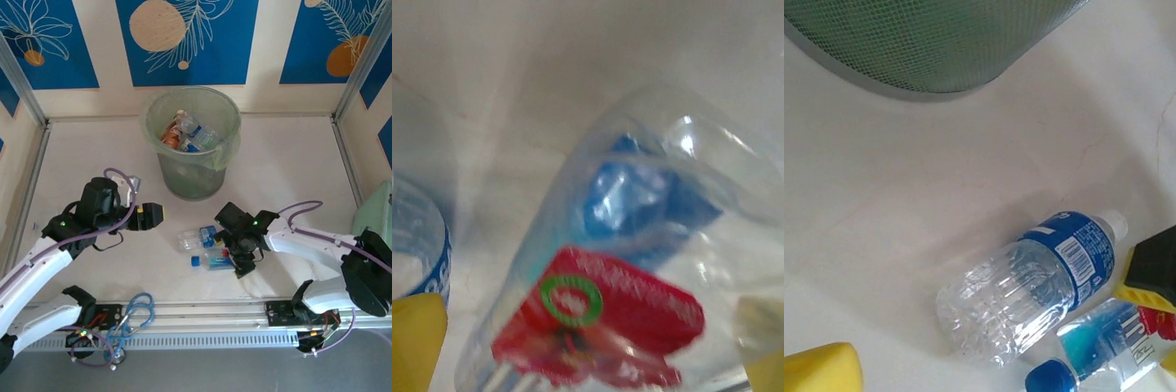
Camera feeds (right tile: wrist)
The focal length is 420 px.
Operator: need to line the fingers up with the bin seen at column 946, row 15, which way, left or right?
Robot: left
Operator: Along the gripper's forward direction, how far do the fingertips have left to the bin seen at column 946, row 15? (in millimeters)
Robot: 165
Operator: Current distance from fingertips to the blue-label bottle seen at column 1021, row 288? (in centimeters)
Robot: 16.6
